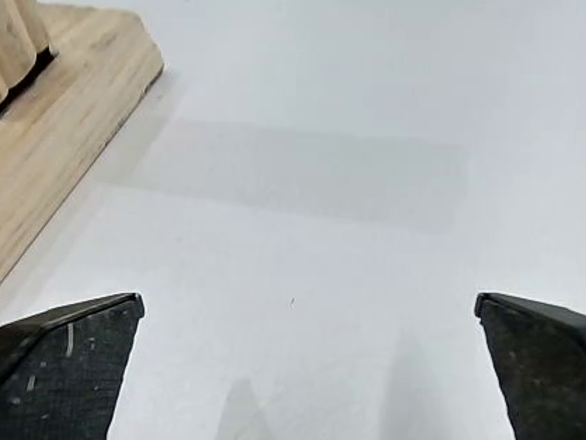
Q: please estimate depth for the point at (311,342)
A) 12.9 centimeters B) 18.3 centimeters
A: A) 12.9 centimeters
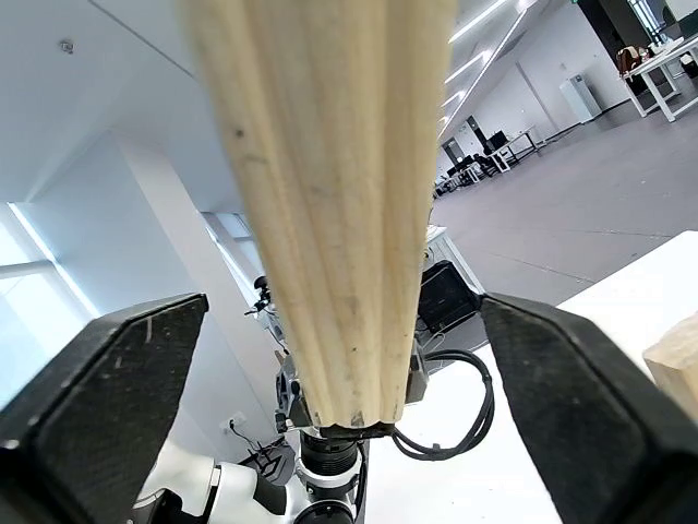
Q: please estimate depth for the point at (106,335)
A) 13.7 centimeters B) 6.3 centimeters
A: B) 6.3 centimeters
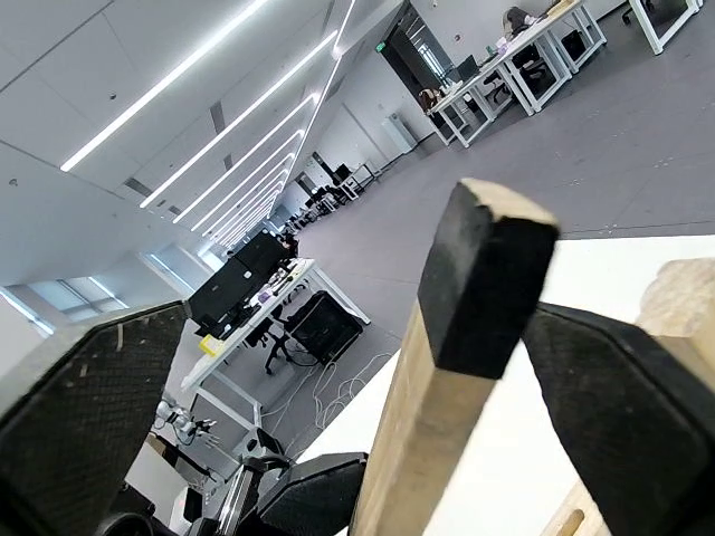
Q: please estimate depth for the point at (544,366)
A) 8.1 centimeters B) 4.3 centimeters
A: A) 8.1 centimeters
